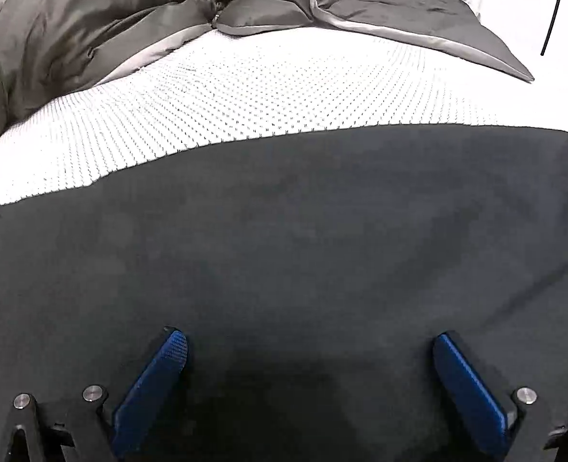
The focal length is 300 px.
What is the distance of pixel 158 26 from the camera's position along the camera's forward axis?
47.6 centimetres

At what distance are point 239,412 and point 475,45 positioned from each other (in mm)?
708

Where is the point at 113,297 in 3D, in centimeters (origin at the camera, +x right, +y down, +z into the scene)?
(-10.9, 4.0, 16.4)

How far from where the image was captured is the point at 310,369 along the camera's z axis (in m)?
0.133

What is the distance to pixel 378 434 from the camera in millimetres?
108

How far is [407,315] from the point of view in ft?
0.477

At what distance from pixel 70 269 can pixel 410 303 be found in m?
0.232

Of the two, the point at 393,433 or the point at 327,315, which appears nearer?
the point at 393,433

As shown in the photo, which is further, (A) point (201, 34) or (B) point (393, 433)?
(A) point (201, 34)

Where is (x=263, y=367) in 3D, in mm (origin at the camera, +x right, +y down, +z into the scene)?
(-11, 66, 135)

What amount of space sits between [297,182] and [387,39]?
505 millimetres

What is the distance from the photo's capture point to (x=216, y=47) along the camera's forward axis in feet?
1.596

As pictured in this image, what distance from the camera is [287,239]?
183 mm

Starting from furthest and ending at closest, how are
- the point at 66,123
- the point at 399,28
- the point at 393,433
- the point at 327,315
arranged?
the point at 399,28
the point at 66,123
the point at 327,315
the point at 393,433

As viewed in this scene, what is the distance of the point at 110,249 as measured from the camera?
188 millimetres

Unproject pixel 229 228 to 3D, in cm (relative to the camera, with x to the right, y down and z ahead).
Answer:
(-3.6, -0.2, 19.2)

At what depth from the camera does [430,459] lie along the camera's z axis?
92 millimetres

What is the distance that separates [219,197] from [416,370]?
0.168 metres

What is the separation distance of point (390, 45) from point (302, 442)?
0.606 m

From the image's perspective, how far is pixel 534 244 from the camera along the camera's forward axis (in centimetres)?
17.3

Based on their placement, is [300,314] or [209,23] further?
[209,23]

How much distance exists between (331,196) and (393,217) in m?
0.045

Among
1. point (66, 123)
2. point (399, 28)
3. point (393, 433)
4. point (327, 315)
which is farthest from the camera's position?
point (399, 28)
